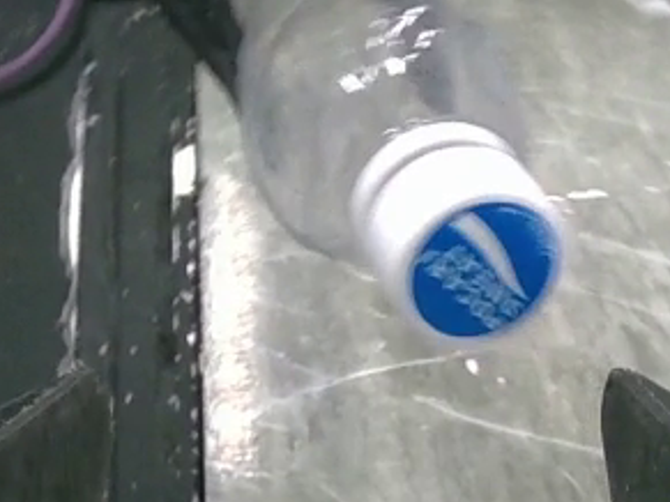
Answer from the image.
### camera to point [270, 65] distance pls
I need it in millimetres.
187 mm

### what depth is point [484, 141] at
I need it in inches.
6.0 in

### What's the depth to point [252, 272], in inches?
18.6 in

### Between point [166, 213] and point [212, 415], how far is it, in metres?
0.113 m

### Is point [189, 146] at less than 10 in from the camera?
No

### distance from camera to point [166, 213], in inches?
19.2 in

